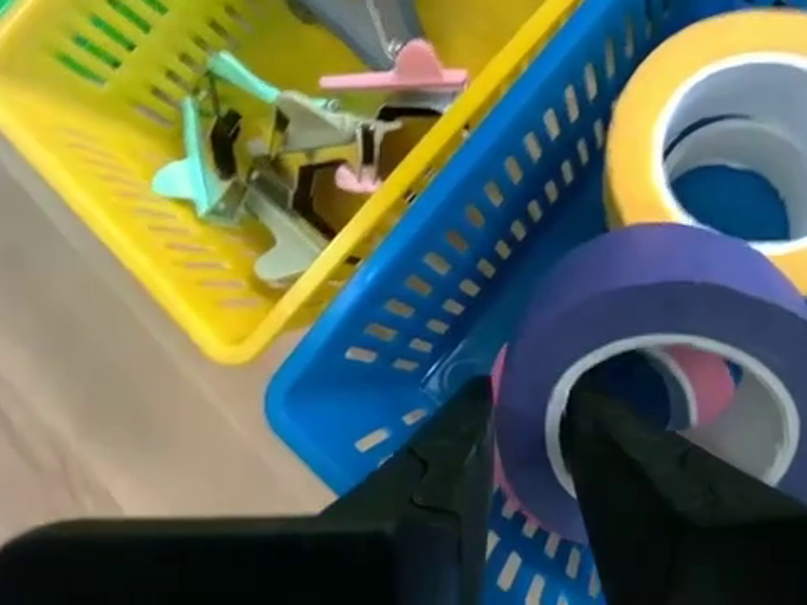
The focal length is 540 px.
Should the arm shift up or down, in the image from its camera, to be aimed at the yellow basket at pixel (140, 252)? up
Up or down, and how much, to bring the fingers in line with the purple tape roll at pixel (695, 320) in the wrist camera picture? up: 0.024 meters
Is the yellow roll at pixel (743, 116) to the gripper's left or to its right? right
